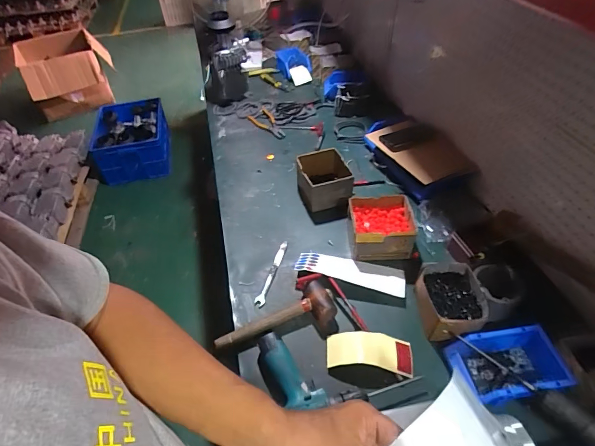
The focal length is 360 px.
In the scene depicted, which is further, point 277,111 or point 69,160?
point 69,160

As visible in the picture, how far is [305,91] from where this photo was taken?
61.41 inches

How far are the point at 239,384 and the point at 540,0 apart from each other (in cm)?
57.6

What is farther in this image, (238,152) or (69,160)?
(69,160)

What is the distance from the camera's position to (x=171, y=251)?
2.01m

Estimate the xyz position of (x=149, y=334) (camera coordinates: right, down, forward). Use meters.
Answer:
(-0.153, 0.115, 0.362)

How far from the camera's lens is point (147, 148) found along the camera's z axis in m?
2.09

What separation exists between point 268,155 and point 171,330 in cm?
95.1

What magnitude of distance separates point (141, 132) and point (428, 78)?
177.5 cm

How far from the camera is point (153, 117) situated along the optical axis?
244.0 centimetres

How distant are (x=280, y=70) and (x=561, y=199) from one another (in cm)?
127.2

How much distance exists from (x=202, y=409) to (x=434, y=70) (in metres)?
1.61

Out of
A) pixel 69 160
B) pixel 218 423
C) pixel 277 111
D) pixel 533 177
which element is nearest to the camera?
pixel 218 423

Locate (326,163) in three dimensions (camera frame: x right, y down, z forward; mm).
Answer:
(85, -178, 1087)

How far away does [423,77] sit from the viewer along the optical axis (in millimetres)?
1607

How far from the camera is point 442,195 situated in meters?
1.15

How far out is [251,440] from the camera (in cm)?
32.9

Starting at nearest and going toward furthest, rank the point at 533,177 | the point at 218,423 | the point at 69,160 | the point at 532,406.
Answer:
1. the point at 218,423
2. the point at 532,406
3. the point at 533,177
4. the point at 69,160

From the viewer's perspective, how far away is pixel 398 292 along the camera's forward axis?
2.808 ft

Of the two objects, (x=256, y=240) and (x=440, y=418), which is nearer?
(x=440, y=418)

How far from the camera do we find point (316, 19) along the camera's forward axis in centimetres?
157.8

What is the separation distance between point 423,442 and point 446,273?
0.54 metres

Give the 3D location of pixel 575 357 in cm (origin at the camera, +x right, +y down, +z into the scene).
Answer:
(54.4, 26.4, 73.9)
